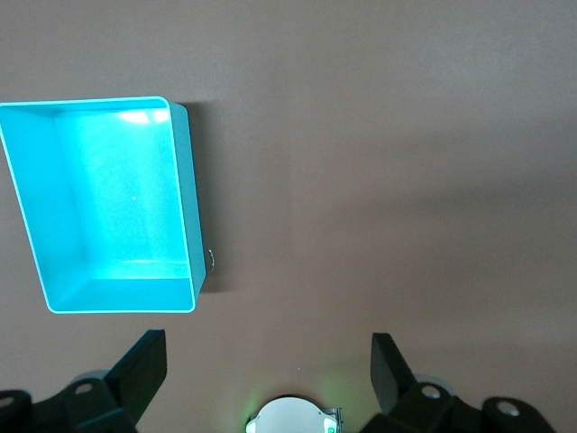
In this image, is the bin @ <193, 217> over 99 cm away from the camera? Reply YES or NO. NO
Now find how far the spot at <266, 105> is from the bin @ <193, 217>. About 21.7 cm.
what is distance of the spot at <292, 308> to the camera I'd estimate 65.3 cm.
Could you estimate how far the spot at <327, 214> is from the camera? Its depth is about 60.0 cm.
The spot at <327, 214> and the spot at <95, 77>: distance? About 43.4 cm, straight-line.
